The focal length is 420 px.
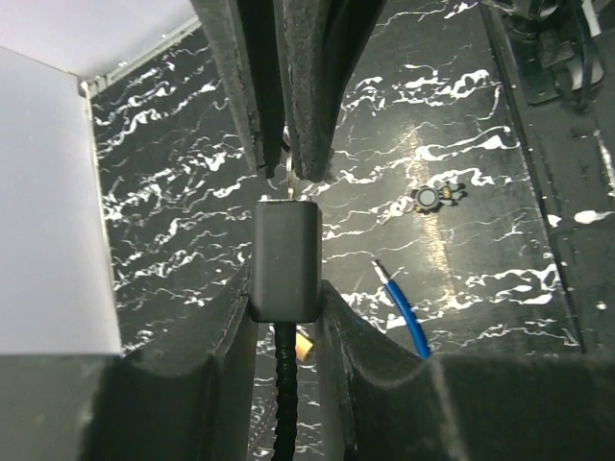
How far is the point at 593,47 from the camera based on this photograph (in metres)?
0.431

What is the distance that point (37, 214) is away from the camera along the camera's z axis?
27.67 inches

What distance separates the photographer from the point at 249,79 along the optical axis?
0.097 m

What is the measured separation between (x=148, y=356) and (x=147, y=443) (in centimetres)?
3.0

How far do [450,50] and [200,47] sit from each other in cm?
40.8

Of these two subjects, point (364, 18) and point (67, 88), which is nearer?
point (364, 18)

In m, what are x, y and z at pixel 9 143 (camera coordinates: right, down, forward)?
(-0.514, -0.150, 0.690)

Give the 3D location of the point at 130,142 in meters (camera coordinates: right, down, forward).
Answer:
(-0.332, -0.164, 0.763)

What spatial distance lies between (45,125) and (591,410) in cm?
91.5

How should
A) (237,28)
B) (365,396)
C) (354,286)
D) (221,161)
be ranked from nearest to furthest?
1. (365,396)
2. (237,28)
3. (354,286)
4. (221,161)

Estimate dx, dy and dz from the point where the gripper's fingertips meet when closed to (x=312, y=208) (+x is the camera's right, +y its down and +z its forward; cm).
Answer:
(1.0, -2.5, -4.4)

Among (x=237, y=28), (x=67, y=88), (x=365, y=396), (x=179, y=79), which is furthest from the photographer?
(x=67, y=88)

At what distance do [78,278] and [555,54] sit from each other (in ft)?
2.591

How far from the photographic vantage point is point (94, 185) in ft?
2.640

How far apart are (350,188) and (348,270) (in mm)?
108

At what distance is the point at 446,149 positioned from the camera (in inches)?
19.65

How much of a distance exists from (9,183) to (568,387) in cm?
83.0

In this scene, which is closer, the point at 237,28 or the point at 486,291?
the point at 237,28

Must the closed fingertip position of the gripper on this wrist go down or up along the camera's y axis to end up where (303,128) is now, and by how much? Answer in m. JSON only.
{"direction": "up", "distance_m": 0.045}

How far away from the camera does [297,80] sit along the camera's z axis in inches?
3.81

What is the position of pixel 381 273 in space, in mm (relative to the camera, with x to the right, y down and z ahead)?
(93, 54, 526)

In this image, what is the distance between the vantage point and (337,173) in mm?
564

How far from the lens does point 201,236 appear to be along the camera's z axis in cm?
67.1

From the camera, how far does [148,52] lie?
2.479 ft

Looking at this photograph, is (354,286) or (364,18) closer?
(364,18)

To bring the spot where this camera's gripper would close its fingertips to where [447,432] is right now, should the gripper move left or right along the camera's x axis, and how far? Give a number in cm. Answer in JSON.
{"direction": "right", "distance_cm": 2.0}

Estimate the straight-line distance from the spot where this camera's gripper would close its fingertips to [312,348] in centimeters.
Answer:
43.9
